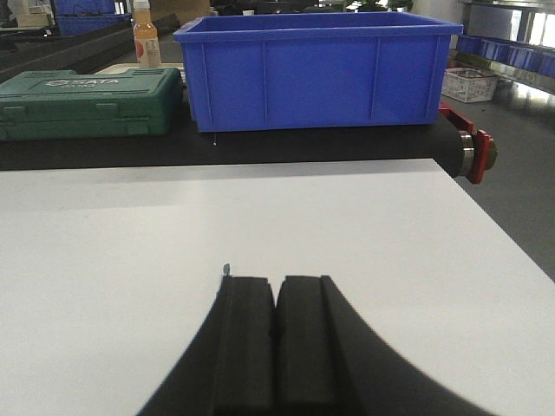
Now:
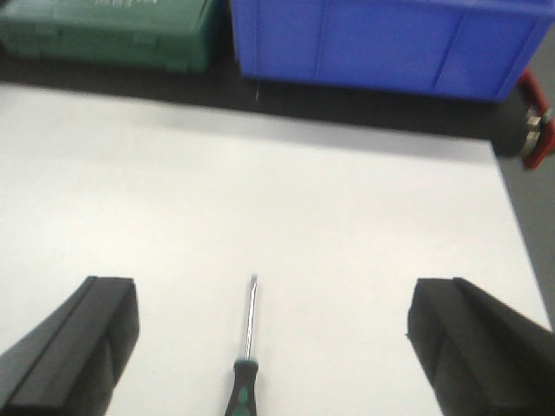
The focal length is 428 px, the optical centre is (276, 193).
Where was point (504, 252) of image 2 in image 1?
[471, 220]
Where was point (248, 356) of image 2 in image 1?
hidden
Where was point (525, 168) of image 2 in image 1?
[471, 183]
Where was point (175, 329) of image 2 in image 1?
[143, 318]
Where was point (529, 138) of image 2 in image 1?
[466, 153]
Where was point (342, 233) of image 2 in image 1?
[311, 227]
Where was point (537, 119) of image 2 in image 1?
[467, 136]
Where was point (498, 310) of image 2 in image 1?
on the gripper
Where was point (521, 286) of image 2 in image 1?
[497, 239]
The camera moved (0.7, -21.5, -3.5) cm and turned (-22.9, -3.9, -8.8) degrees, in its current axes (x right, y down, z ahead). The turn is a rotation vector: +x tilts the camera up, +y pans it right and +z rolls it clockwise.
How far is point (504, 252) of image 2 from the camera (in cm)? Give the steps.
Same point in image 1: (471, 220)
Lens distortion: small
Without the rotation = (471, 220) rotated by (22.9, 3.9, 8.8) degrees = (524, 77)
Disparity in y = 77 - 252 = -175 px
Pixels from centre = 77 - 193 = -116 px
Depth = (focal length * move down - pixels from centre * move ahead) / disparity = (428 * (-21.5) - (-116) * (-3.5)) / (-175) = (-9202 - 406) / (-175) = -9608 / (-175) = 54.9 cm
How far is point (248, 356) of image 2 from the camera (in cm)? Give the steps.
Same point in image 1: hidden, so can't triangulate
Depth by eye: about 44.4 cm
